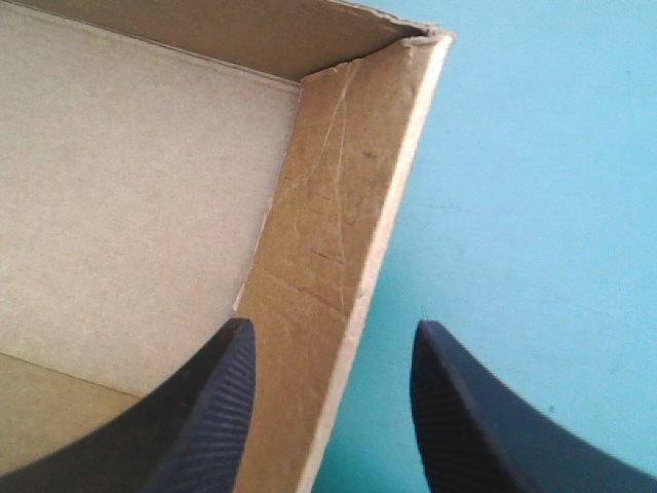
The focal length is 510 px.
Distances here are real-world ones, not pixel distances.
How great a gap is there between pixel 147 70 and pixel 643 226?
257 millimetres

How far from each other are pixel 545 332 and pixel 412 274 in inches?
2.70

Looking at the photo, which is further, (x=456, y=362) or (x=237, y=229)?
(x=237, y=229)

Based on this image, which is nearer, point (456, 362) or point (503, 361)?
point (456, 362)

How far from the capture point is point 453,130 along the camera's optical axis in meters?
0.256

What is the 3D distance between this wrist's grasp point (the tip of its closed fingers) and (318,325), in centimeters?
4.6

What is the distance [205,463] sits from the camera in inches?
3.18

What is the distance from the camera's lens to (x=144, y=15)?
22.3 cm

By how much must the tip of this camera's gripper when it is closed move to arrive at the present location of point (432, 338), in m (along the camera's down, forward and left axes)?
(-0.008, -0.015, -0.021)

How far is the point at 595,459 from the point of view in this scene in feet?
0.224

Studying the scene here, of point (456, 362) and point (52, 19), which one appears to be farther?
point (52, 19)

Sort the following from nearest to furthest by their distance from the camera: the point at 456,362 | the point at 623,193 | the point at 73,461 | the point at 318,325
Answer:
the point at 73,461, the point at 456,362, the point at 318,325, the point at 623,193

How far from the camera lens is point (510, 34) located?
0.255 meters

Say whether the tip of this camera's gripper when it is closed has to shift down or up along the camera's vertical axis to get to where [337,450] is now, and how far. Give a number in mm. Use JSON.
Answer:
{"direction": "down", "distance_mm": 80}

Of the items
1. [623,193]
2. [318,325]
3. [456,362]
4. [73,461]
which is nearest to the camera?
[73,461]

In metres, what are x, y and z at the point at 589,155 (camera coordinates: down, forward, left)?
(-0.033, 0.249, -0.128)

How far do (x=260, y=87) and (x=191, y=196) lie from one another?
65mm

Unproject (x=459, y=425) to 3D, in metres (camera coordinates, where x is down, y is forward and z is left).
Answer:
(0.034, 0.085, -0.022)

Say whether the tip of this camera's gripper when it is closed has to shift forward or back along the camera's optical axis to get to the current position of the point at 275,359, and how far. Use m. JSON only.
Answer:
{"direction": "forward", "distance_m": 0.069}

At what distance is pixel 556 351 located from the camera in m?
0.245

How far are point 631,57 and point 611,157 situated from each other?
0.051m

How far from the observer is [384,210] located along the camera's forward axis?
0.496 feet

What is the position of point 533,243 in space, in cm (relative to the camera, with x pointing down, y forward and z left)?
(1.0, 25.0, -10.1)

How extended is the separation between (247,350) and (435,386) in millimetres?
40

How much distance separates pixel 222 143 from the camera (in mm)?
258

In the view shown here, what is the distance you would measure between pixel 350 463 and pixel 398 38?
0.649 ft

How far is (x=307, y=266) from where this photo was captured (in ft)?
0.620
